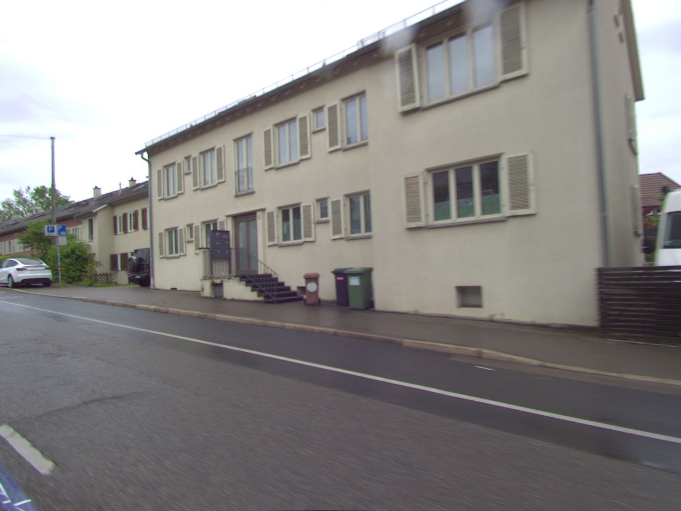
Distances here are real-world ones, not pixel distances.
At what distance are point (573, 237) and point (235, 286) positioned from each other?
976 cm

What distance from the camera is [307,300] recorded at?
39.8 ft

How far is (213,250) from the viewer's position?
49.7 feet

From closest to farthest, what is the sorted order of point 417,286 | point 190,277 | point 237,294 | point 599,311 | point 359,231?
point 599,311, point 417,286, point 359,231, point 237,294, point 190,277

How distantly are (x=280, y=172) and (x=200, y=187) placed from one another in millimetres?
4818

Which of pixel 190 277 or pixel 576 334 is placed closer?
pixel 576 334

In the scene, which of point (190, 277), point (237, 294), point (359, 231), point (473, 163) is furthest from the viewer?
point (190, 277)

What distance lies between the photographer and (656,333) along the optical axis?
664 centimetres

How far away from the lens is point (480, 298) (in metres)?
9.35

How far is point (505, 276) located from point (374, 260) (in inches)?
125

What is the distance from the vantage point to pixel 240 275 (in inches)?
624

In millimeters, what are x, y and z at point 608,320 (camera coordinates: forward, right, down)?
(7385, 4532, 1071)

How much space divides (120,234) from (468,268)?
98.5ft

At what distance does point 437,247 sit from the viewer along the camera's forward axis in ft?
31.4

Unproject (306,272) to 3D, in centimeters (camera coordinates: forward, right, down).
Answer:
(1368, -112, 54)

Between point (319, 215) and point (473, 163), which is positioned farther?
point (319, 215)

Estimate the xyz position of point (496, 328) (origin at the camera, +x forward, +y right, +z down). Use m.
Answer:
(8.65, 3.11, 1.43)

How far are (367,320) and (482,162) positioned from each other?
4120mm

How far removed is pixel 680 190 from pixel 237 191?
510 inches

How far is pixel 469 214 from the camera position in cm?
923

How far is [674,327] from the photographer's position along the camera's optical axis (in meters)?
6.49

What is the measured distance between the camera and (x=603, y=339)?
736 centimetres
